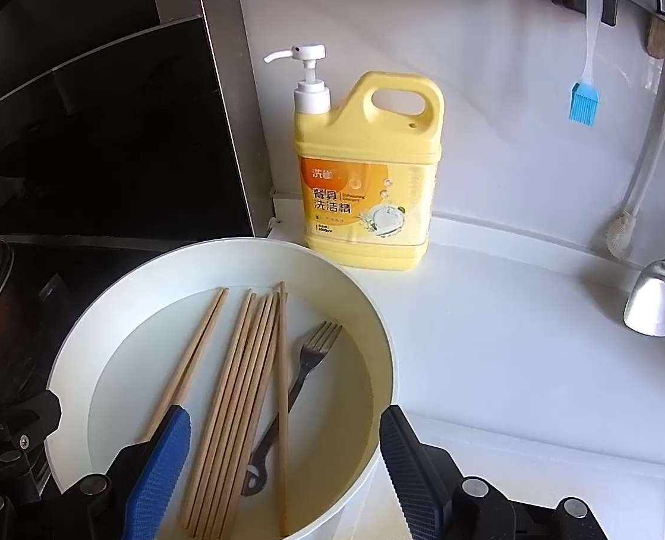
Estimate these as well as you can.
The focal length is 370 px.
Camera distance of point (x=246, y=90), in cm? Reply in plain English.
Close to 36.6 cm.
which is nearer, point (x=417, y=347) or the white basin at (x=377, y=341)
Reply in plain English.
the white basin at (x=377, y=341)
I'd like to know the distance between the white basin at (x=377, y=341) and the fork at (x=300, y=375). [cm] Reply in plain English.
About 7.0 cm, straight-line.
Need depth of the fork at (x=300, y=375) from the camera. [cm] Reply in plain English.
It's 29.1 cm away.
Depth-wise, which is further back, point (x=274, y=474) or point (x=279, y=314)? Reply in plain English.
Point (x=279, y=314) lies farther out.
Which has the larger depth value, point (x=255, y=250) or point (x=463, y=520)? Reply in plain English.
Probably point (x=255, y=250).
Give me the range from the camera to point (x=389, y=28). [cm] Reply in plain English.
About 31.1 cm from the camera.
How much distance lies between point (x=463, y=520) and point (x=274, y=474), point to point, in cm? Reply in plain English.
My estimate is 21.0 cm.
